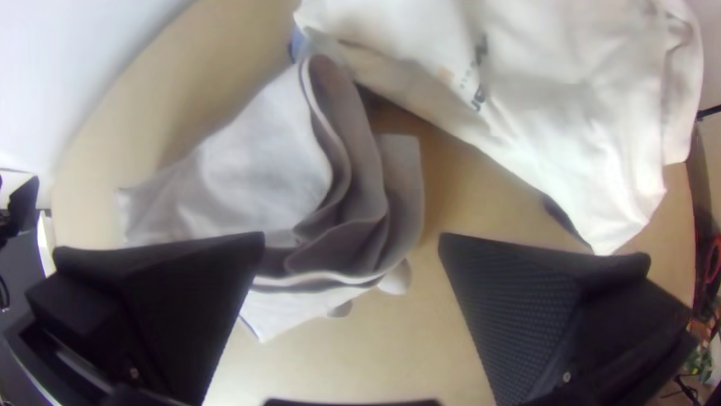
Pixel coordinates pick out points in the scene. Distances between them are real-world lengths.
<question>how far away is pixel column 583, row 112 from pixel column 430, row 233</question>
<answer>142 mm</answer>
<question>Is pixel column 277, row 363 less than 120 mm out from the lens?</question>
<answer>no</answer>
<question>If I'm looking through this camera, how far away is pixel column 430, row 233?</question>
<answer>217 mm</answer>
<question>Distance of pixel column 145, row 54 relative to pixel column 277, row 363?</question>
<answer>454 mm</answer>
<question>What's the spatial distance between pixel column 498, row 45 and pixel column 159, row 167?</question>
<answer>362 mm</answer>
